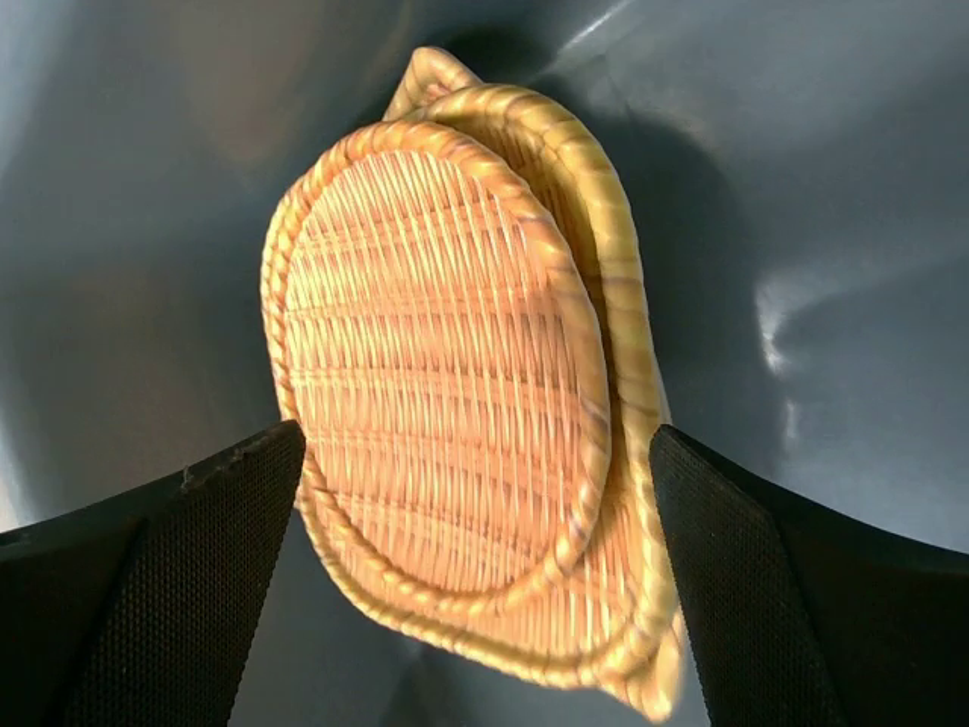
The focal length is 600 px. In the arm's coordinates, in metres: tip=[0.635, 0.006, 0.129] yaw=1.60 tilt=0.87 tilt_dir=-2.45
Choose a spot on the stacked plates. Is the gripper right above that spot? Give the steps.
Stacked plates: pixel (439, 379)
Going straight down, the gripper lands at: (548, 403)
Offset right in the image ~ -0.051 m
Offset up in the image ~ -0.003 m
Image right, in the arm's axes = (cos(yaw), sin(yaw)) = (cos(1.60), sin(1.60)) = (-0.029, 1.000)
Image up, in the arm's axes = (-sin(yaw), cos(yaw)) = (-1.000, -0.029)
Move = offset right * image right + offset up * image up = -0.051 * (-0.029, 1.000) + (-0.003) * (-1.000, -0.029) = (0.004, -0.051) m
New position = tip + move = (0.635, 0.006) + (0.004, -0.051) = (0.639, -0.045) m
Distance to move = sqrt(0.004**2 + (-0.051)**2) = 0.051 m
Lined up (within 0.02 m)? 0.051 >= 0.02, so no
